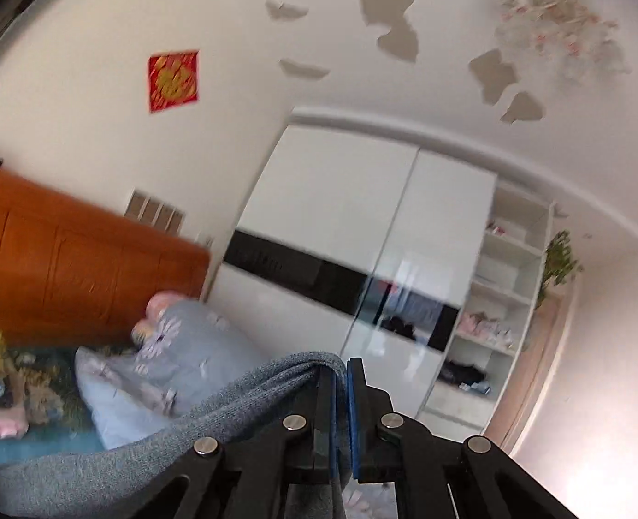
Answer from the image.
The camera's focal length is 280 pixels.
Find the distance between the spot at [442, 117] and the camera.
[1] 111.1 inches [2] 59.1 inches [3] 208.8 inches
2
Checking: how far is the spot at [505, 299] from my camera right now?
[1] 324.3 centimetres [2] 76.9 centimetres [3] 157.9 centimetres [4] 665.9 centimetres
3
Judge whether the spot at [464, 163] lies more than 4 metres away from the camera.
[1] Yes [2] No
2
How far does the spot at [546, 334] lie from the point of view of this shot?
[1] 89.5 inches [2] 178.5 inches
1
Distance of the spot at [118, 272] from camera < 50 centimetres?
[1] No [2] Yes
1
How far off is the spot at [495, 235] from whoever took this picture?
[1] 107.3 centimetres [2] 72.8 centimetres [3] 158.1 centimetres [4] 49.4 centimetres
3
